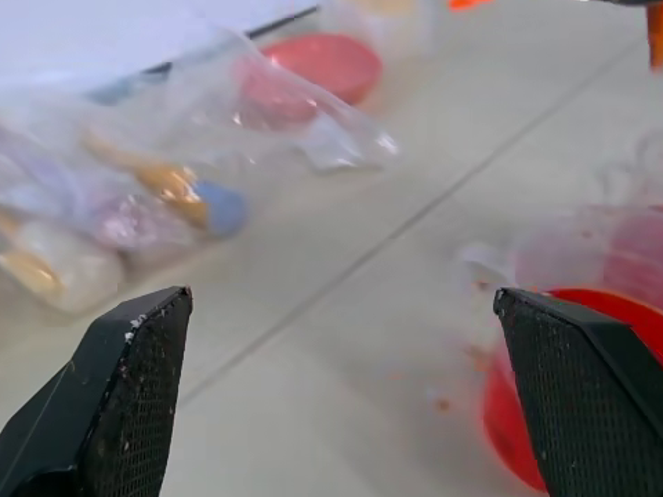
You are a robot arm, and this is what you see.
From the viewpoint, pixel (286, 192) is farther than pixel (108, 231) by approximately 0.097 m.
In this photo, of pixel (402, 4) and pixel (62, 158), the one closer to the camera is pixel (62, 158).
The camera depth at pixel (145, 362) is 0.074 m.
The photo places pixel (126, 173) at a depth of 0.408 m.
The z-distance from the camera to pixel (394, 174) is 0.461 m.
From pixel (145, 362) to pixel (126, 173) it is 0.367 m.
